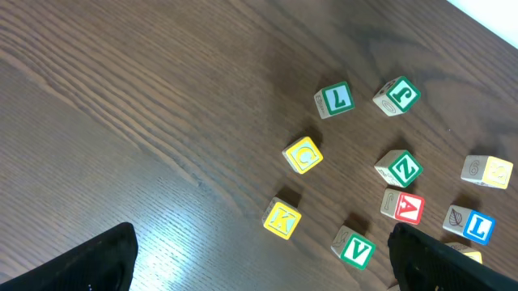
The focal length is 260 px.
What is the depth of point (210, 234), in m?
0.295
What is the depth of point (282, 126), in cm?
30.5
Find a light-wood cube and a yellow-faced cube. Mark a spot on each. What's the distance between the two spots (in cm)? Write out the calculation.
Light-wood cube: at (398, 166), depth ≈ 28.1 cm
Yellow-faced cube: at (303, 154), depth ≈ 27.5 cm
Offset across the image ≈ 10.5 cm
Depth offset = 28.1 - 27.5 = 0.6 cm
Straight-line distance = √(offset across the image² + depth offset²) = √(10.5² + 0.6²) = 10.5 cm
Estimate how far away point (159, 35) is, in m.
0.300
